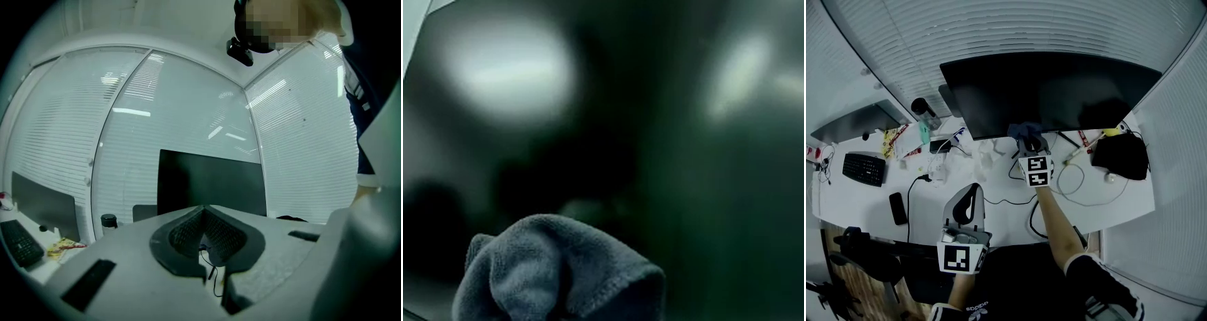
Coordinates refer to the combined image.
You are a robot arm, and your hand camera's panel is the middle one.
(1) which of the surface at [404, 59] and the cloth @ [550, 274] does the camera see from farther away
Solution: the surface at [404, 59]
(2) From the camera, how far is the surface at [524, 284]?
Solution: approx. 77 millimeters
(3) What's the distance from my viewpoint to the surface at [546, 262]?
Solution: approx. 86 millimeters
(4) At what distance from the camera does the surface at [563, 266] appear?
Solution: approx. 90 millimeters
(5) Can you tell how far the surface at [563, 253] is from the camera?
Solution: approx. 92 millimeters
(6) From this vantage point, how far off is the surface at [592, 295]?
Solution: approx. 84 millimeters
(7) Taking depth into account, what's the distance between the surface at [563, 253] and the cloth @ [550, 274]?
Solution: approx. 13 millimeters
